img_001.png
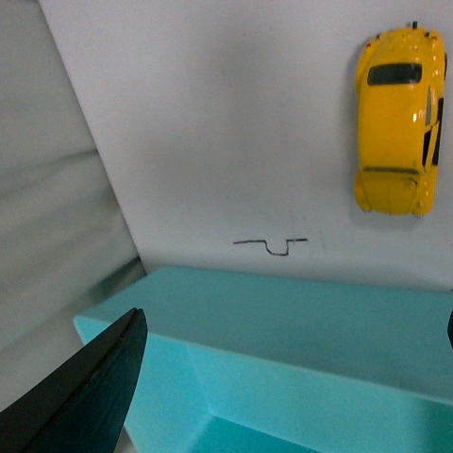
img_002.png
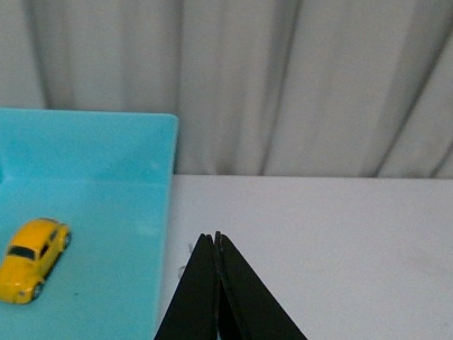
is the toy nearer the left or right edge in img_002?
Left
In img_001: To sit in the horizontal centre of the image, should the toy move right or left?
Left
